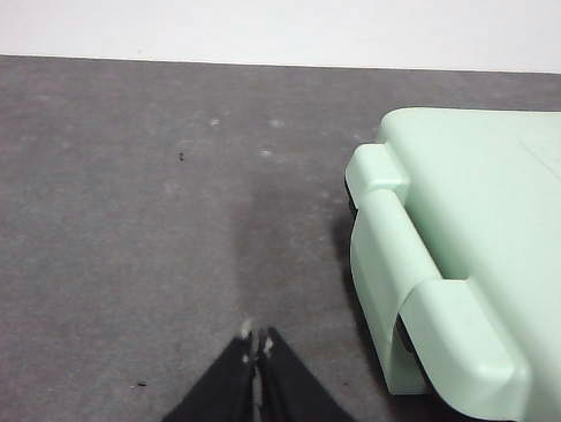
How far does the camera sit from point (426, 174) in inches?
10.59

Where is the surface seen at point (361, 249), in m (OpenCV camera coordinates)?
(0.043, 0.020, 0.278)

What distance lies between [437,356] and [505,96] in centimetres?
54.5

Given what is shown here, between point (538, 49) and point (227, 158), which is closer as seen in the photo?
point (227, 158)

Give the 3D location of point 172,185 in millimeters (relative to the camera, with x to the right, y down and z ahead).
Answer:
(-85, -21, 410)

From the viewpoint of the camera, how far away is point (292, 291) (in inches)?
12.43

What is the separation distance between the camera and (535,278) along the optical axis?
0.20 m

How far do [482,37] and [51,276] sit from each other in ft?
2.10

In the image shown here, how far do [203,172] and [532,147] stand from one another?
243 millimetres

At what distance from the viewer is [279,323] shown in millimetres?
292

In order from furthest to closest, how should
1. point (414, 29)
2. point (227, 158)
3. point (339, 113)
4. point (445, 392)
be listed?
1. point (414, 29)
2. point (339, 113)
3. point (227, 158)
4. point (445, 392)

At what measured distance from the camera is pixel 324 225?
0.38 meters

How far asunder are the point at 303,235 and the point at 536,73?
1.779 feet

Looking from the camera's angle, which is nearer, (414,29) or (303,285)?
(303,285)

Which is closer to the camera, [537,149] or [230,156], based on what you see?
[537,149]

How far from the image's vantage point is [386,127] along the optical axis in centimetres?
32.3

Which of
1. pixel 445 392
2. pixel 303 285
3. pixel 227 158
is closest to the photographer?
pixel 445 392

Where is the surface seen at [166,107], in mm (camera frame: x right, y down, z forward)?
(-119, -108, 544)

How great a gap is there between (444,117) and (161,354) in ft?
0.72

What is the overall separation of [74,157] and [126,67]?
248 millimetres

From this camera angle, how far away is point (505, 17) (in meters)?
0.71

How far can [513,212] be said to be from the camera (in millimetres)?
237

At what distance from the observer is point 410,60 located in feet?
2.38
